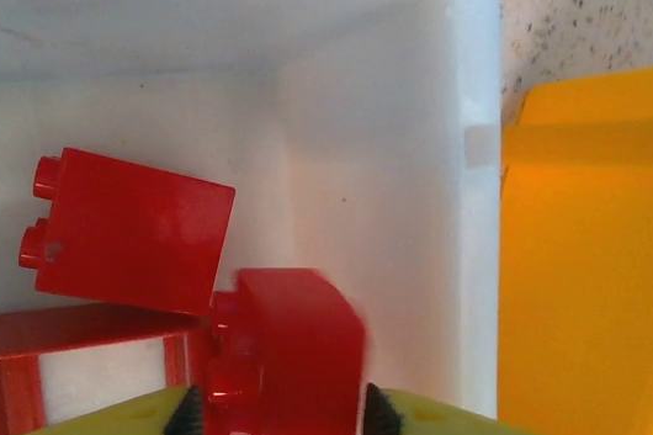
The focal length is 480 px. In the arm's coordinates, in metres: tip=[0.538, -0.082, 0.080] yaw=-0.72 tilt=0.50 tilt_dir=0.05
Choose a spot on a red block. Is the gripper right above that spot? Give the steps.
Red block: at (129, 232)
Where the gripper would land: (283, 412)
Offset right in the image ≈ -0.025 m
Offset up in the image ≈ 0.034 m
Image right, in the arm's axes = (cos(yaw), sin(yaw)) = (cos(-0.72), sin(-0.72)) = (0.752, -0.659)
Image up, in the arm's axes = (-sin(yaw), cos(yaw)) = (0.659, 0.752)
Move = offset right · image right + offset up · image up = -0.025 · (0.752, -0.659) + 0.034 · (0.659, 0.752) = (0.004, 0.042) m
Goal = tip + move = (0.538, -0.082) + (0.004, 0.042) = (0.542, -0.040) m
Distance to move = √(0.004² + 0.042²) = 0.042 m
Lined up (within 0.02 m)? 0.042 ≥ 0.02, so no
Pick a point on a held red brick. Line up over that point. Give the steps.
Held red brick: at (297, 334)
Where the gripper would land: (283, 412)
Offset right in the image ≈ 0.002 m
Offset up in the image ≈ 0.016 m
Image right, in the arm's axes = (cos(yaw), sin(yaw)) = (cos(-0.72), sin(-0.72)) = (0.752, -0.659)
Image up, in the arm's axes = (-sin(yaw), cos(yaw)) = (0.659, 0.752)
Move = offset right · image right + offset up · image up = 0.002 · (0.752, -0.659) + 0.016 · (0.659, 0.752) = (0.012, 0.011) m
Goal = tip + move = (0.538, -0.082) + (0.012, 0.011) = (0.550, -0.071) m
Distance to move = √(0.012² + 0.011²) = 0.016 m
Already lined up (within 0.02 m)? 0.016 < 0.02, so yes
